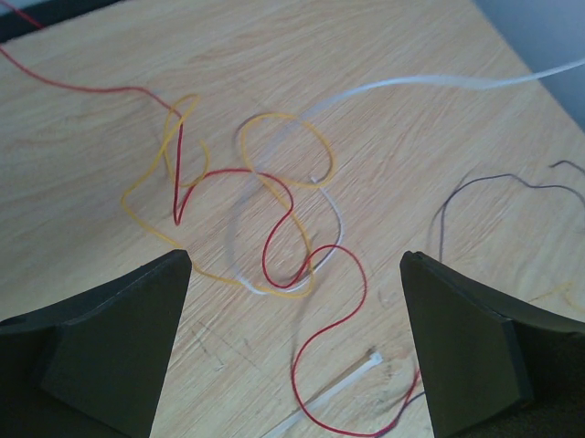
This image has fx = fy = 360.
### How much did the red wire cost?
The photo doesn't show what the red wire cost, so I can't tell.

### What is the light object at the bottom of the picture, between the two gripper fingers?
It is a narrow, straight whitish strip that looks like plastic.

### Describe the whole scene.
Thin red, yellow and dark wires lie loosely curled and tangled on a light wood-grain surface, along with whitish plastic strips. Two dark gripper fingers reach in from the lower left and lower right.

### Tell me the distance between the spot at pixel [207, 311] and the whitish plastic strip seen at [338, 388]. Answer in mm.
The straight-line distance between the spot at pixel [207, 311] and the whitish plastic strip seen at [338, 388] is 113 millimeters.

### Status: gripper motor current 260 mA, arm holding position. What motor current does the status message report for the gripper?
The status message reports a gripper motor current of 260 mA.

